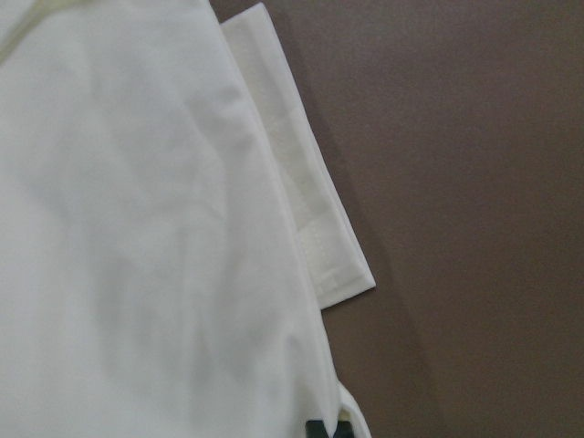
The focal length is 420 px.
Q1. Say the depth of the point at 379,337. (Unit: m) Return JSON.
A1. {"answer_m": 0.162}

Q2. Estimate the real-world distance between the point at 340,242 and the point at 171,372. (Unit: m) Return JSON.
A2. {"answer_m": 0.088}

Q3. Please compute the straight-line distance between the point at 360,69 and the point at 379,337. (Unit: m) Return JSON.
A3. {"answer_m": 0.103}

